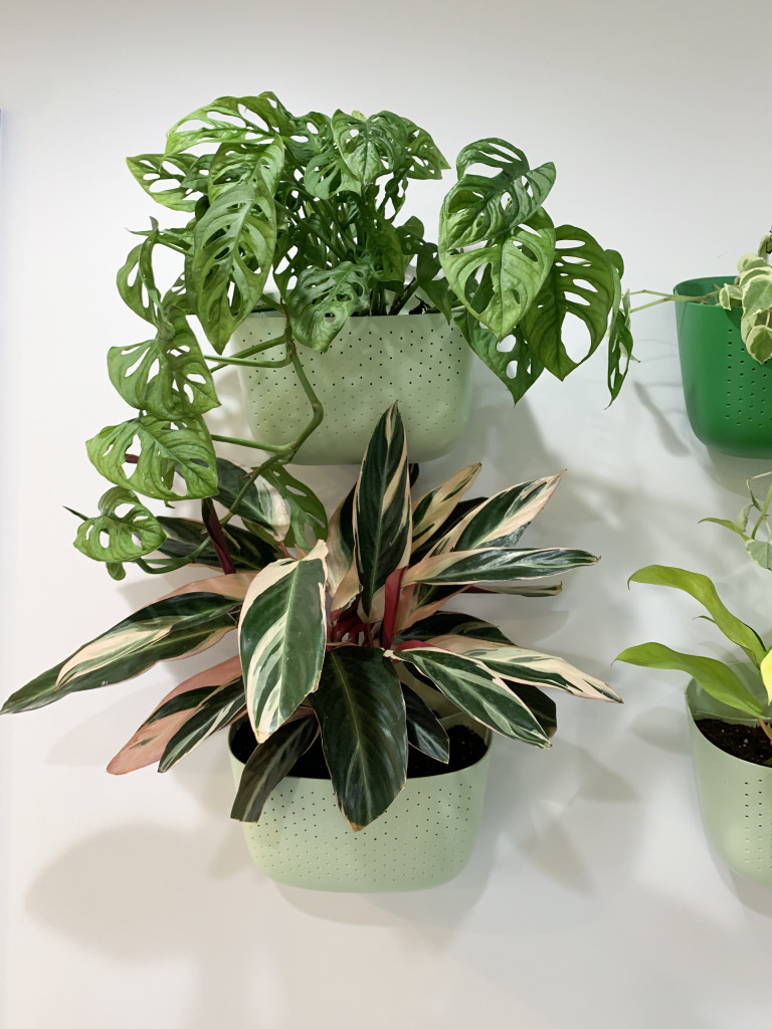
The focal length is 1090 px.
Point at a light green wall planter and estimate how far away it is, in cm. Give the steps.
Location: (375, 848)
Opposite edges: (247, 846), (477, 823)
Apparent size = √((477 - 247)² + (846 - 823)²) = 231 px
True size ≈ 21.5 cm
Distance = focal length × true size / apparent size = 1090 × 21.5 / 231 = 101.5 cm
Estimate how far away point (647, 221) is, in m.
1.104
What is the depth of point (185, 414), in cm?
87.2
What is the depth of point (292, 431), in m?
0.992
